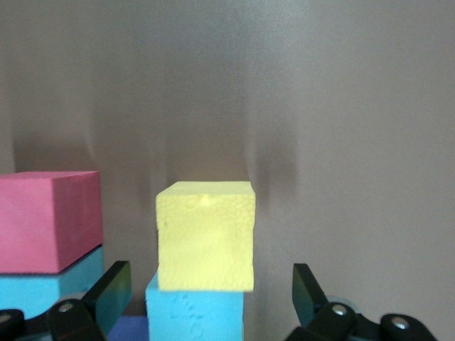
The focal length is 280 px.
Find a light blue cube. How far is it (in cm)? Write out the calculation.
Position in the image: (195, 312)
Edge pixels: (146, 306), (243, 306)
Size in the image = 243 - 146 = 97 px
True size: about 6.0 cm
Depth = focal length * true size / size in the image = 280 * 6.0 / 97 = 17.3 cm
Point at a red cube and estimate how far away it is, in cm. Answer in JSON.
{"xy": [48, 220], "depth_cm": 16.6}
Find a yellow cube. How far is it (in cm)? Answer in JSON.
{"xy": [205, 234], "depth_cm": 16.0}
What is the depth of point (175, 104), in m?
0.22
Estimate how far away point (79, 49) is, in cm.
21.4
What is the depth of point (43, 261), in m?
0.17
